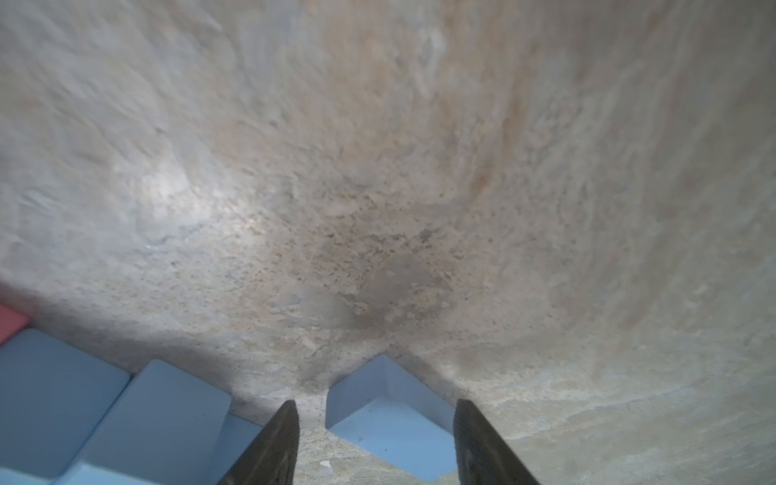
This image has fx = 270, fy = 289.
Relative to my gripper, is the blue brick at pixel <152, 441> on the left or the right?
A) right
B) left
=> B
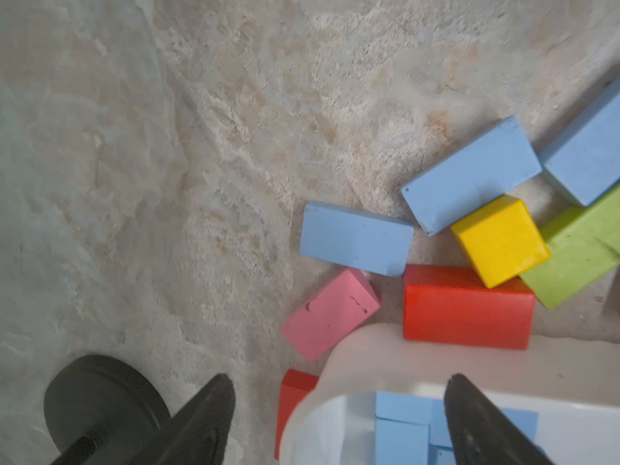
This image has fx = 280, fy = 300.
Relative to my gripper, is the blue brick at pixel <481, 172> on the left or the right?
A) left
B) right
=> B
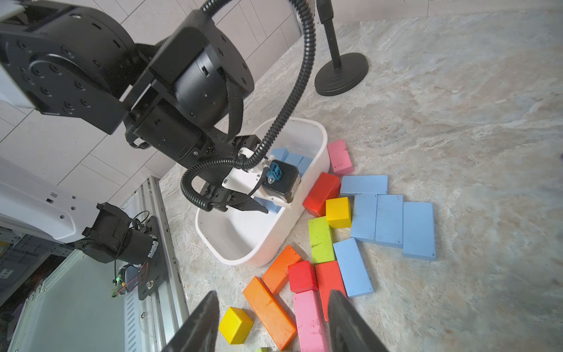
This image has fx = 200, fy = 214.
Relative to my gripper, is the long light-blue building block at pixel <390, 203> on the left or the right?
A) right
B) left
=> A
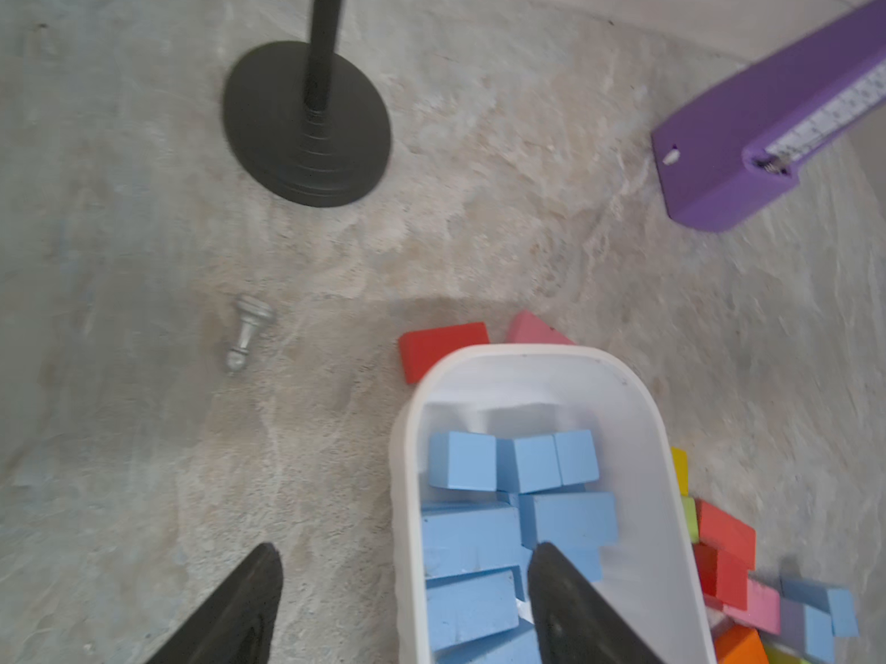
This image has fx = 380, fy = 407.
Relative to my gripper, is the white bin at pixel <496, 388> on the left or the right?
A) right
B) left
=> A
